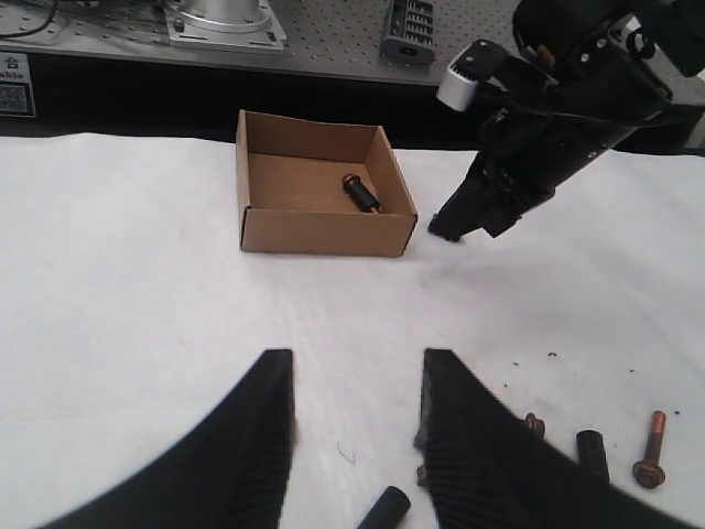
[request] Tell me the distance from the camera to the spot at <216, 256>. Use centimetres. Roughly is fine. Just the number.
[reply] 45
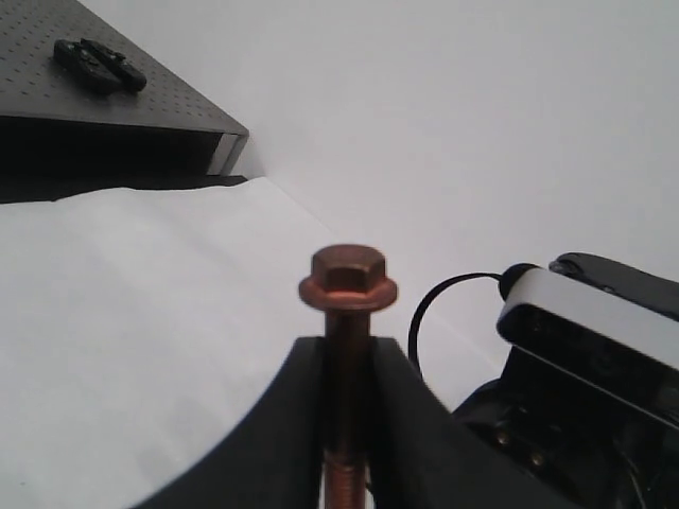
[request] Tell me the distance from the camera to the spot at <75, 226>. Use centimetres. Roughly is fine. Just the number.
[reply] 48
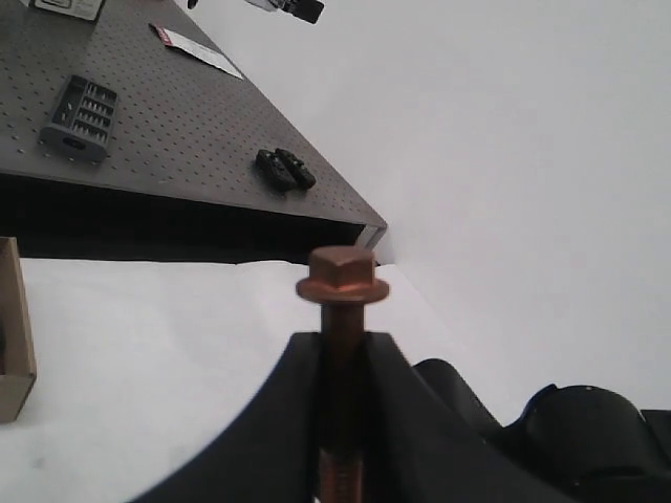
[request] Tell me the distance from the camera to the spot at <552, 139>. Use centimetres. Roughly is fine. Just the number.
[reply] 80
